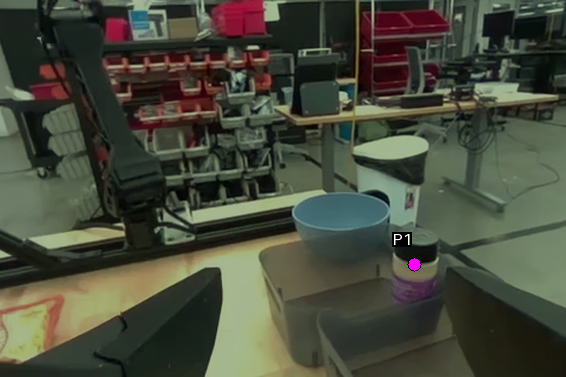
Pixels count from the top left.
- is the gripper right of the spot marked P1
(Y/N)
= N
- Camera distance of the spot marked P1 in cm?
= 40.5
